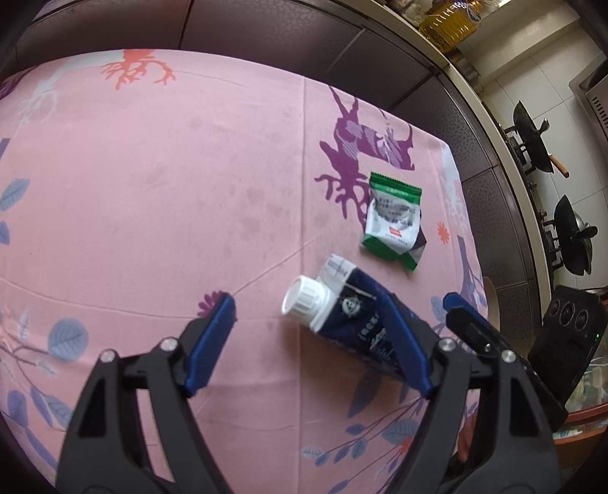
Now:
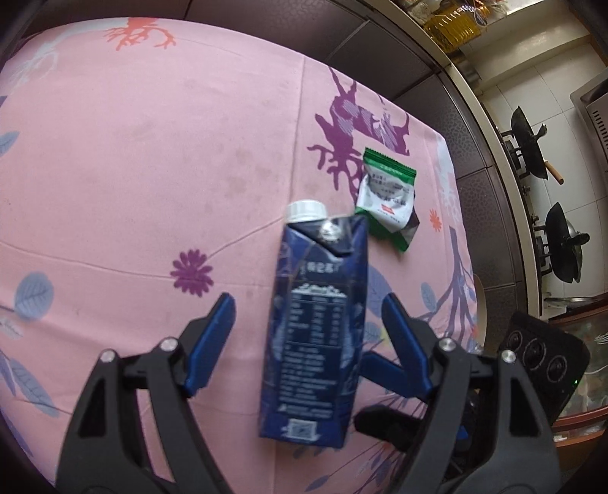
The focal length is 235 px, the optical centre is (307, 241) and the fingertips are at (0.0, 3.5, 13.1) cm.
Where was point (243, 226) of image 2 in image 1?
[261, 265]
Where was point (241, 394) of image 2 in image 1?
[266, 413]
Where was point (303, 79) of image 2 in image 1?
[305, 104]
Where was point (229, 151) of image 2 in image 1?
[241, 192]
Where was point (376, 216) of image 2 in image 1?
[384, 240]
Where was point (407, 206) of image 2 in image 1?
[413, 226]
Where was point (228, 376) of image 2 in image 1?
[254, 398]
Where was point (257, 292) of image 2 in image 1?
[277, 324]
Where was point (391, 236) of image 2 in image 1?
[400, 257]
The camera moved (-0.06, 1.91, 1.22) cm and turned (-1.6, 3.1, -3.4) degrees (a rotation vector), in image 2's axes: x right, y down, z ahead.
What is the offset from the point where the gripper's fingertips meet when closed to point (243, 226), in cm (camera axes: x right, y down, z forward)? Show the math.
Same point in image 1: (261, 265)
Lens distortion: small
Without the rotation = (261, 265) rotated by (1.6, -3.1, 3.4) degrees = (247, 255)
Shift in y = 255 - 226 = 29 px
Pixels from centre = 255 - 241 = 14 px
Depth = (focal length * move down - pixels from centre * move ahead) / shift = (235 * 1.91 - 14 * 1.22) / 29 = (448.85 - 17.08) / 29 = 431.77 / 29 = 14.9 cm
Right of the camera: about -4.2 cm
Down from the camera: about -0.9 cm
From the fingertips = (right, down, depth) - fingertips = (-4.2, -0.9, 14.9) - (0.0, 3.5, 13.1) = (-4.2, -4.4, 1.8) cm
Between the fingers? no
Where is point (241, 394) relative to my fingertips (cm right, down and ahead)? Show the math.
Same point in image 1: (266, 413)
Lens distortion: too large to triangulate
Depth by eye: about 11.8 cm
Right of the camera: about -4.1 cm
Down from the camera: about 9.5 cm
From the fingertips = (right, down, depth) - fingertips = (-4.1, 9.5, 11.8) - (0.0, 3.5, 13.1) = (-4.1, 6.0, -1.3) cm
Between the fingers? no
